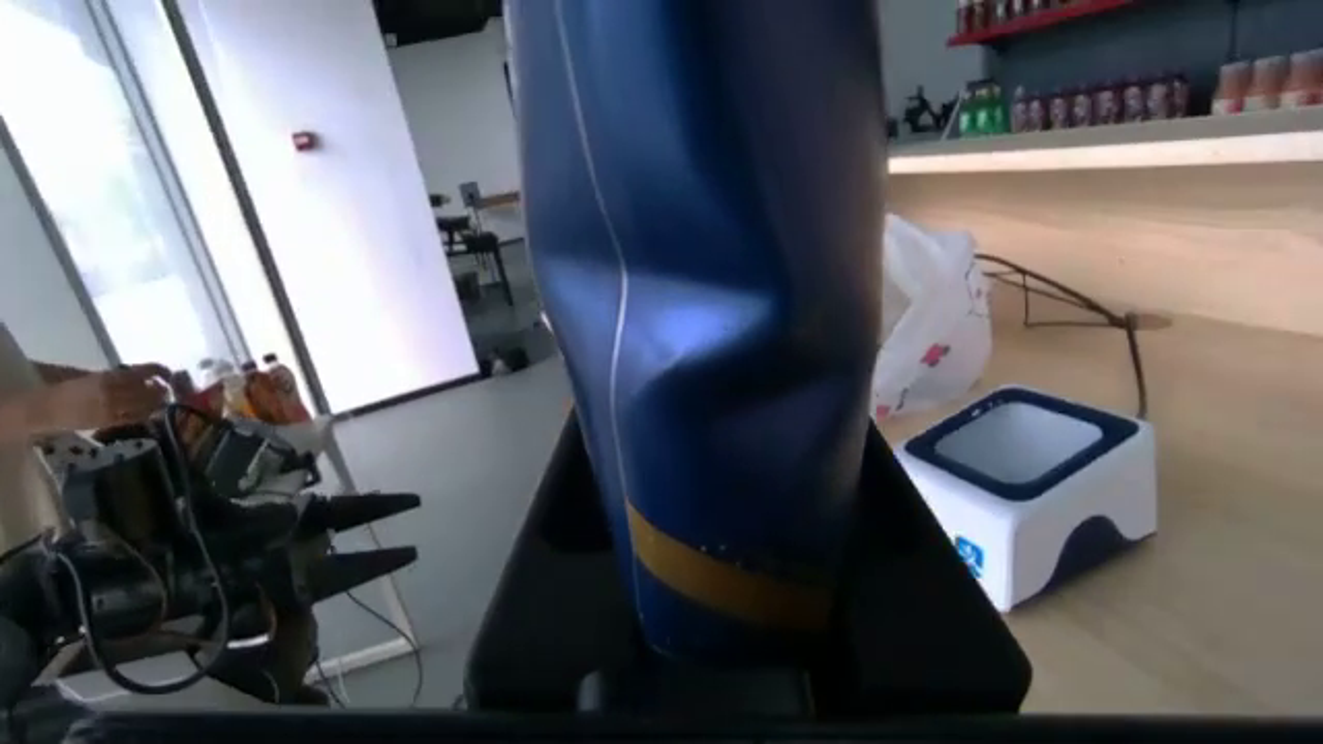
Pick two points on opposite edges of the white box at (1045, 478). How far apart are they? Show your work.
Physical span ≈ 12.0 cm
Edges: (994, 390), (1094, 564)
Apparent span = sqrt((1094 - 994)^2 + (564 - 390)^2) = 201 px
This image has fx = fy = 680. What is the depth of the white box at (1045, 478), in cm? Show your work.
Depth = focal length * physical span / apparent span = 680 * 12.0 / 201 = 40.6 cm
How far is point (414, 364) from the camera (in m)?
3.602
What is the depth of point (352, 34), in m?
3.225
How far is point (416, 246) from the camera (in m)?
3.485
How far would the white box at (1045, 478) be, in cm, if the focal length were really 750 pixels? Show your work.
Depth = focal length * physical span / apparent span = 750 * 12.0 / 201 = 44.8 cm
